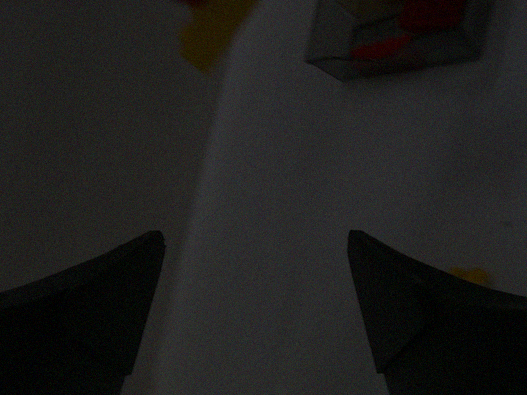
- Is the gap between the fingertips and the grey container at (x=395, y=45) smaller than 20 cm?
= No.
